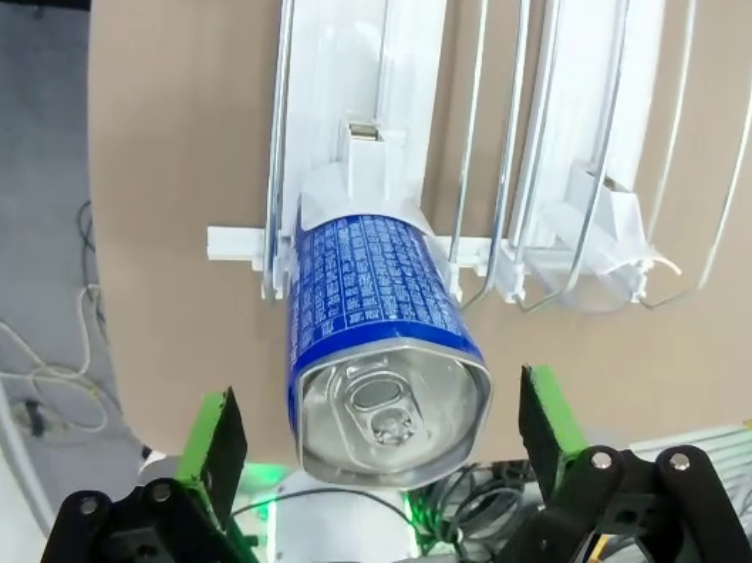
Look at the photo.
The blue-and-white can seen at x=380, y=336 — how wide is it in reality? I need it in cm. Looks like 4.6 cm.
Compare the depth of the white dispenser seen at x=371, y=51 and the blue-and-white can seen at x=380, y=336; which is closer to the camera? The nearer one is the blue-and-white can.
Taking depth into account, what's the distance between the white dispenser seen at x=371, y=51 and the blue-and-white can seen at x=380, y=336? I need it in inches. Around 5.6 in, point to point.
